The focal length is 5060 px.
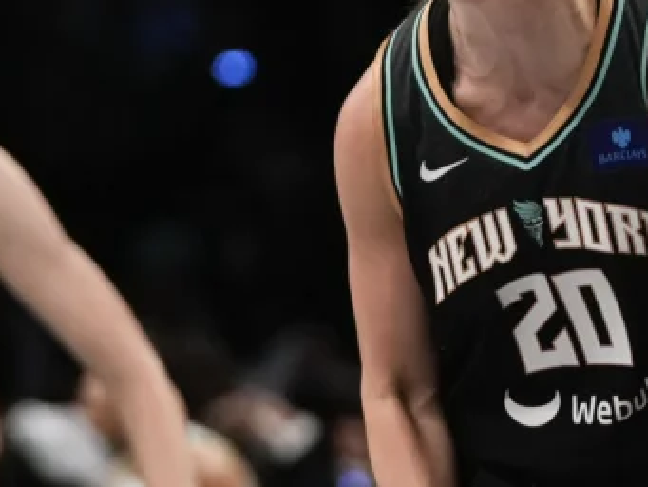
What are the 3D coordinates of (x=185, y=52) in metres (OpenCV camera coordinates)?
(-0.56, -0.77, 20.48)

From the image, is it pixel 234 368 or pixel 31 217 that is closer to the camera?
pixel 31 217

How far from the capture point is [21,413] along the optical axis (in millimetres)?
15314

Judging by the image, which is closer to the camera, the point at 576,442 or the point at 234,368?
the point at 576,442

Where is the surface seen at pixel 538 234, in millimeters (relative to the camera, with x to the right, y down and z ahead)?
(295, -12, 6970)

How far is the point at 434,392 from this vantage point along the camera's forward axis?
737cm

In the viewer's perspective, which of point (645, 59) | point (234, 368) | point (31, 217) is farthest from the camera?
point (234, 368)

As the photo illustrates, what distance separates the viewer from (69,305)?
9.87 m

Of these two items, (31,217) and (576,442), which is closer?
(576,442)

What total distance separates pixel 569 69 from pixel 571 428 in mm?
500

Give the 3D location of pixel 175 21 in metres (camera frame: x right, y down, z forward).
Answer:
(-0.60, -0.89, 20.37)

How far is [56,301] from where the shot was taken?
9.88 meters

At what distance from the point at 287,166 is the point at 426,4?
43.2ft

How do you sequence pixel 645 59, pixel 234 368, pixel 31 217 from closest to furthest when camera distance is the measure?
pixel 645 59
pixel 31 217
pixel 234 368

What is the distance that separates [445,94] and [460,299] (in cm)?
30

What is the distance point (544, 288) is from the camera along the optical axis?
23.0ft

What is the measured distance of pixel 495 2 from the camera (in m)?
6.97

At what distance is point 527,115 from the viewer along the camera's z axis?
709 centimetres

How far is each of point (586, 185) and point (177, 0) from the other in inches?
532

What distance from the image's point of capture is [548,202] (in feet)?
22.8

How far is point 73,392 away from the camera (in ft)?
63.2

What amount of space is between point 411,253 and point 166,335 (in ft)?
30.8

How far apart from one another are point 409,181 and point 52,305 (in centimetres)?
283
